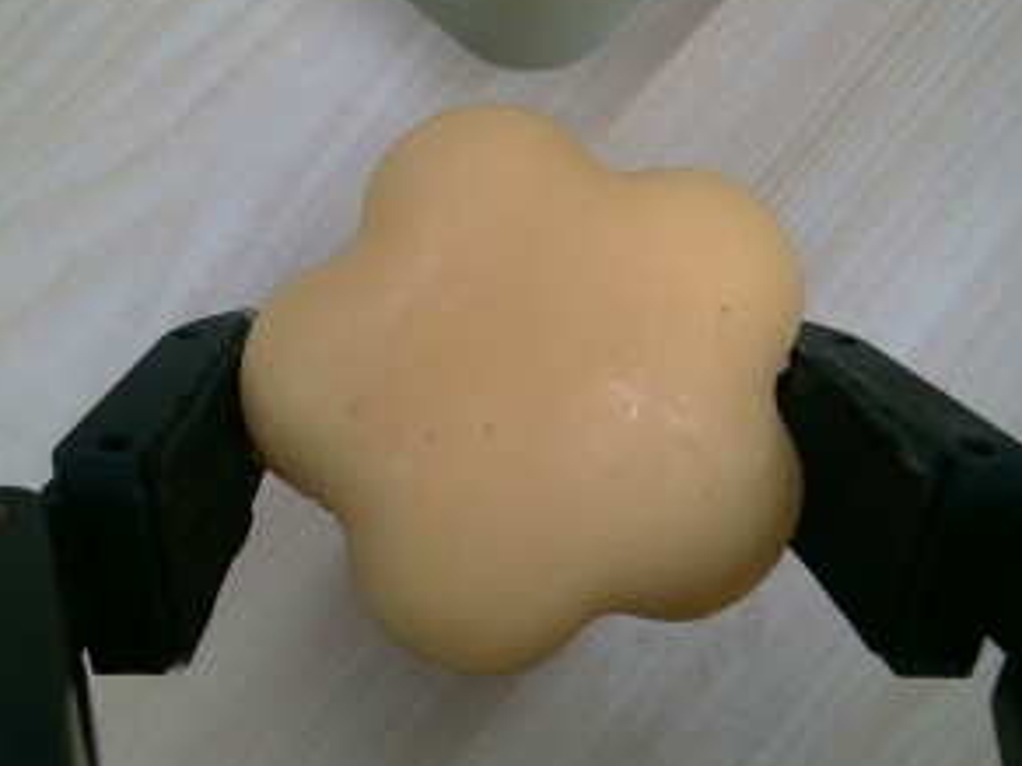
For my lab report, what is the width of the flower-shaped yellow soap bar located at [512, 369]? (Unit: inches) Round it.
It's about 2 in across.
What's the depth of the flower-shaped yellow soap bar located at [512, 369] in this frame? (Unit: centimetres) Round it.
Estimated at 8 cm.
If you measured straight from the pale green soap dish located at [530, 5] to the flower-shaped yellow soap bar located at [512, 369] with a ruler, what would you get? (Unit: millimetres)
It comes to 89 mm.
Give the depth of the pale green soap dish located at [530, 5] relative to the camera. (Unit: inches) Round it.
I'd estimate 5 in.
